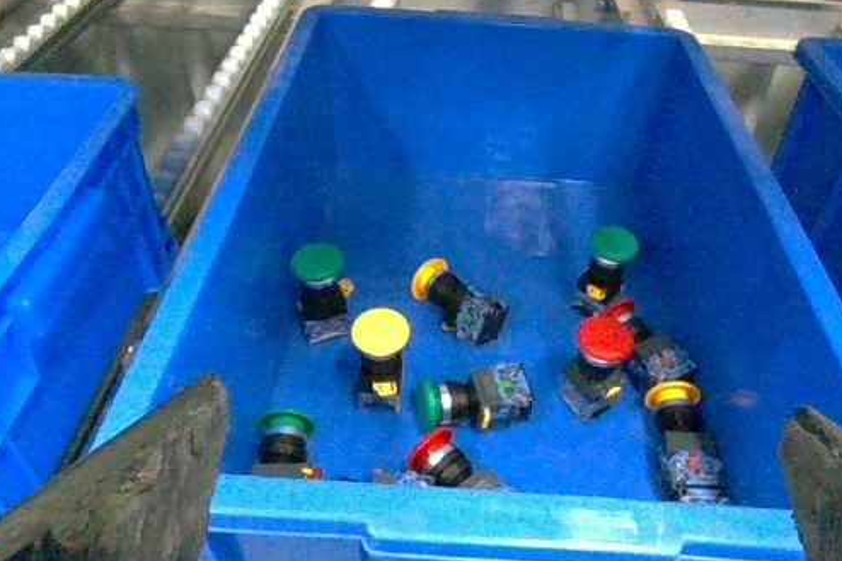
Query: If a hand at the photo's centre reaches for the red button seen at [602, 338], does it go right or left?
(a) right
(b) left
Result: a
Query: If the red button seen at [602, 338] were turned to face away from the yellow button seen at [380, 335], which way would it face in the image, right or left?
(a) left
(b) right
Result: b
